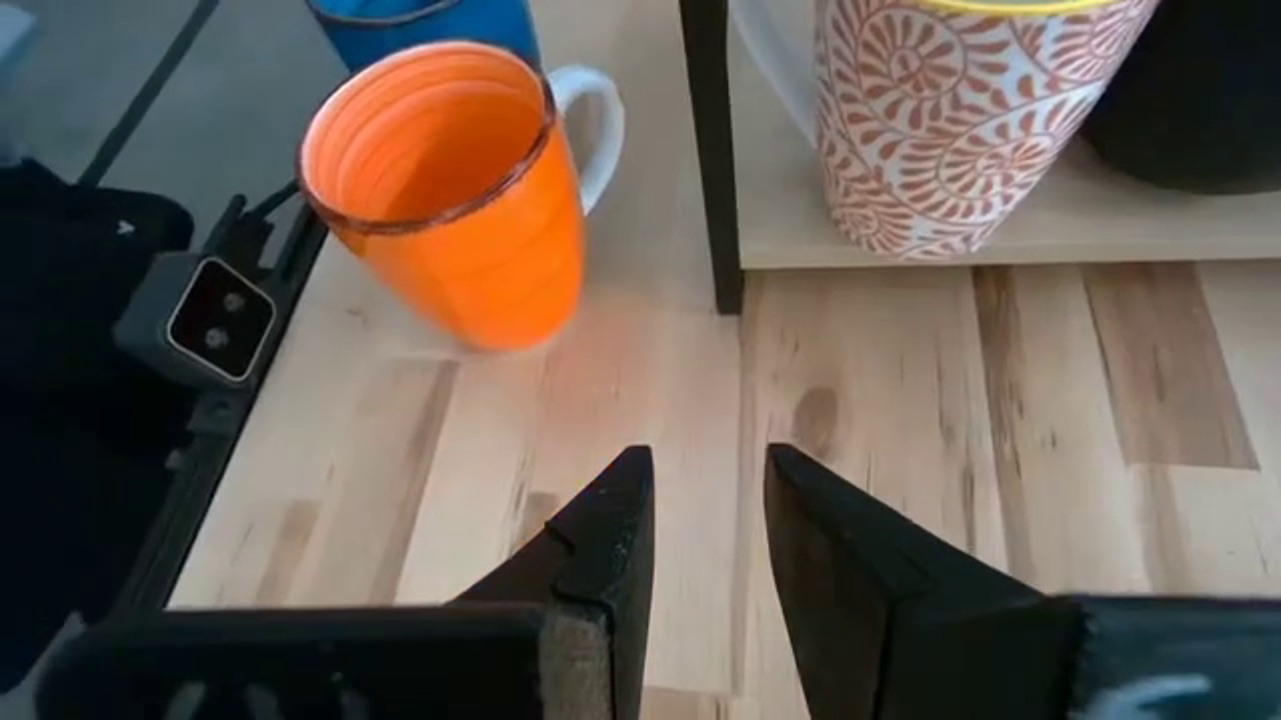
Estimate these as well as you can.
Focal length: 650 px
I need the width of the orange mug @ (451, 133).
Roughly 9.9cm.
